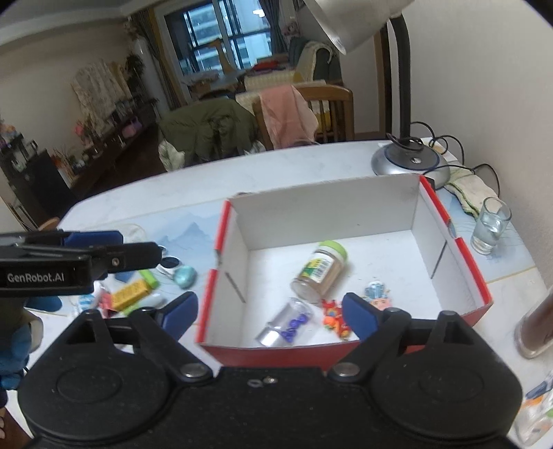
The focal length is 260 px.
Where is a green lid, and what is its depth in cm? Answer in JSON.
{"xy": [335, 248], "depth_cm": 33.5}
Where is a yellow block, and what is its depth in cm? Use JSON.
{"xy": [130, 294], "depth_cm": 37.4}
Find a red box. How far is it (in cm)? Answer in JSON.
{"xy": [465, 256], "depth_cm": 21.4}
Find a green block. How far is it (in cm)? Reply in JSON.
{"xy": [150, 278], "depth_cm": 41.0}
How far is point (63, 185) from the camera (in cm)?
200.8
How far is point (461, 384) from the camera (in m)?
0.042
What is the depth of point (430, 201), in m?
0.287
